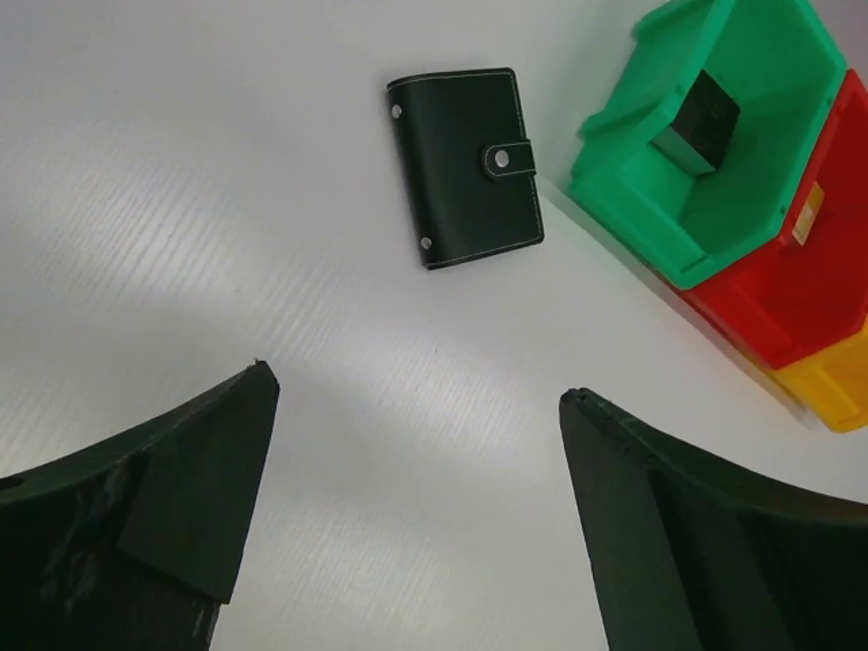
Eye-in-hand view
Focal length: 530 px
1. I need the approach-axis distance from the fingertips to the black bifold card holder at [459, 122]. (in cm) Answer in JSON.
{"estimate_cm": 19.7}
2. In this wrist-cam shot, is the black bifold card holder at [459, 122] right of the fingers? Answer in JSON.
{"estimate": true}
